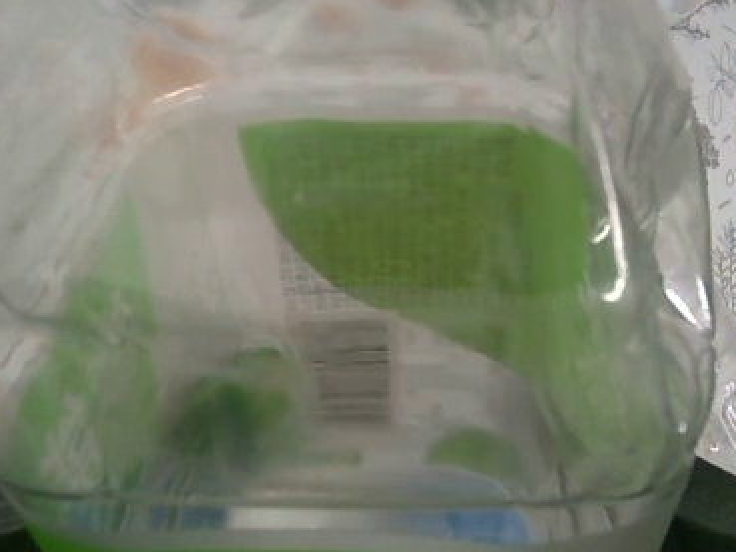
| the spot at (x=723, y=443) distance from viewpoint | 373 millimetres |
| the spot at (x=717, y=353) z distance from camera | 381 millimetres |
| distance camera to the spot at (x=709, y=16) | 424 millimetres |
| depth of the spot at (x=693, y=515) | 75 millimetres |
